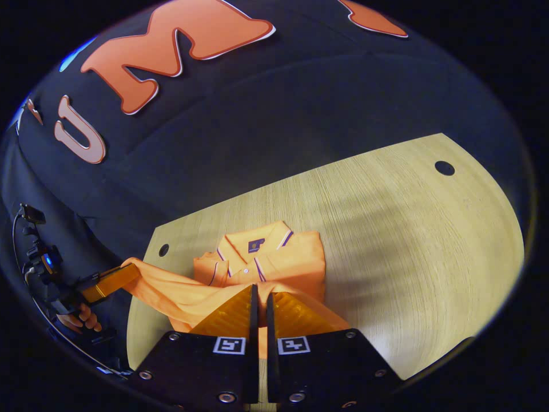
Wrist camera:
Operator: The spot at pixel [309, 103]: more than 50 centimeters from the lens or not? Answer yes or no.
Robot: No
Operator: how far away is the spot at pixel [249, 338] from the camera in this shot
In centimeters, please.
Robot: 6.8 centimeters
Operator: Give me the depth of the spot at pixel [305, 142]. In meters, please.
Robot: 0.384 meters
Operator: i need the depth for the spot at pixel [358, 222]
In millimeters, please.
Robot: 304 millimeters
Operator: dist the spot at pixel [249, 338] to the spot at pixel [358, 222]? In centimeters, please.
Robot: 28.9 centimeters
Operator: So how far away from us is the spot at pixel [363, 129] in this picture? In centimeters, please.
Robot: 35.4 centimeters
